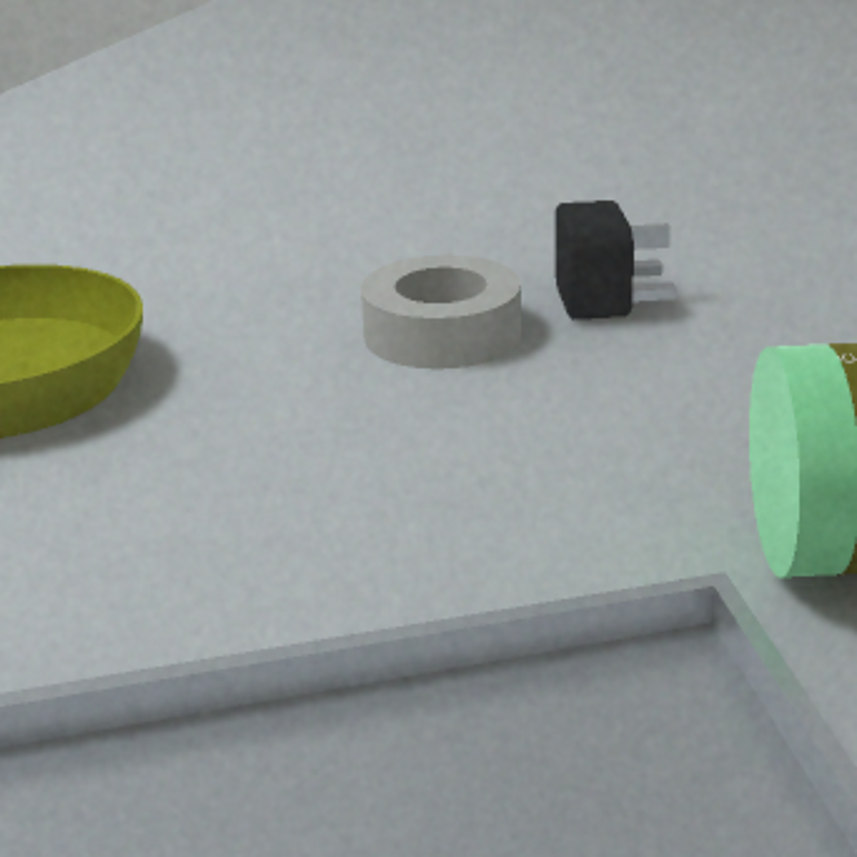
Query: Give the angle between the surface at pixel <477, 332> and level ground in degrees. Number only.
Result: 90
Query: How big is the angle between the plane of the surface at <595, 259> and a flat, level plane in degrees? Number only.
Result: 87
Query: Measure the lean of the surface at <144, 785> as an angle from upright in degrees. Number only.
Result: 90
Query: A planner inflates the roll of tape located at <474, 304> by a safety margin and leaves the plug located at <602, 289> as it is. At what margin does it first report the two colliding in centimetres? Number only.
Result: 2
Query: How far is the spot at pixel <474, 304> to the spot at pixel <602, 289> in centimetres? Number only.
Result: 5
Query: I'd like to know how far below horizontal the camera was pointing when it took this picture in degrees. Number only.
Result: 28
